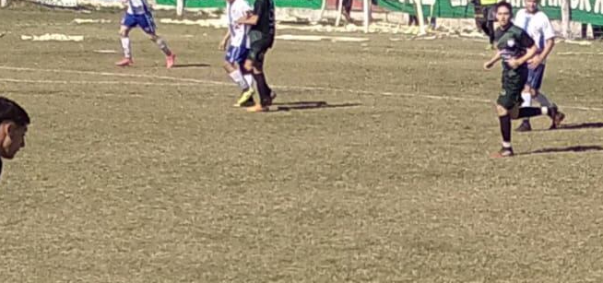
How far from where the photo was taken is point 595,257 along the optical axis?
46.5 ft

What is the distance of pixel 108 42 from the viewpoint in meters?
38.2

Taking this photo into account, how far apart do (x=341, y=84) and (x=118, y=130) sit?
23.8 feet

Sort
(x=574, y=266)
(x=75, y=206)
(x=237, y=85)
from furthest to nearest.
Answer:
(x=237, y=85) > (x=75, y=206) > (x=574, y=266)

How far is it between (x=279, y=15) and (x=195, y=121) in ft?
74.4

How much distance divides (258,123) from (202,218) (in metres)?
7.61

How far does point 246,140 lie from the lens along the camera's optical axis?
21606mm

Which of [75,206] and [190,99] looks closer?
[75,206]

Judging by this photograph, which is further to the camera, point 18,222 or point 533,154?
point 533,154

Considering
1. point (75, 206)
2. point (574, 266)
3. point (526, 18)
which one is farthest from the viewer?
point (526, 18)

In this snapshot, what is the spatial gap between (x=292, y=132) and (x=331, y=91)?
5247 millimetres

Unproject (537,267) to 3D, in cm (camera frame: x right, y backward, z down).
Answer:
(189, -1373, 101)

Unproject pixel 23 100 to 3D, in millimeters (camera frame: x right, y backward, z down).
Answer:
(-4167, -26009, -620)

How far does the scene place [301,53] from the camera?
116 ft

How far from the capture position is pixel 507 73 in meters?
20.2

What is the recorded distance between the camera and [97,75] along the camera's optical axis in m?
30.5

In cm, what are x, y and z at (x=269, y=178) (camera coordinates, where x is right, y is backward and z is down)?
(-34, -1843, 39)

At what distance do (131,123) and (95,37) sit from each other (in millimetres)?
16989

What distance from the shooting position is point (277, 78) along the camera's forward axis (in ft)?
97.8

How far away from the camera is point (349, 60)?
3377 centimetres

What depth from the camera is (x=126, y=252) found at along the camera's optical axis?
14.3 meters

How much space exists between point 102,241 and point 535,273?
3.75m
